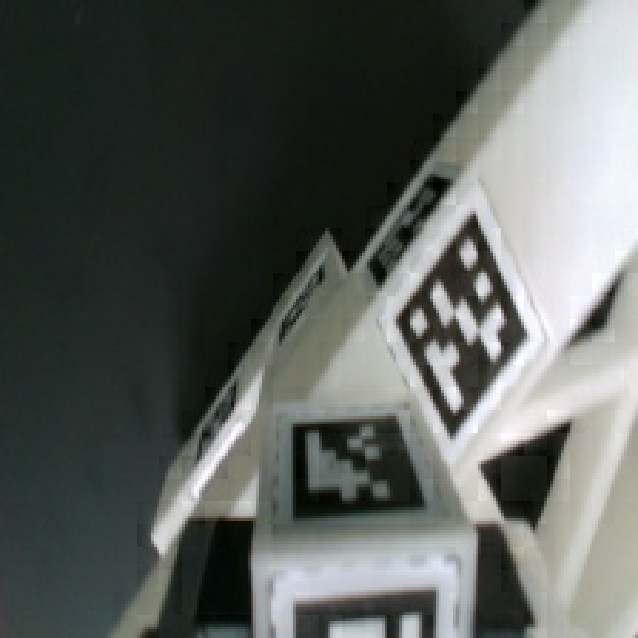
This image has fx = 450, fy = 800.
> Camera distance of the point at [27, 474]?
20.0 cm.
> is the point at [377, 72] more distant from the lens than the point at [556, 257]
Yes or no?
Yes.
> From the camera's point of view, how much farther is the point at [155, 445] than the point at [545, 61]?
10.5 cm.
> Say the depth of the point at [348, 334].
10.1 cm.
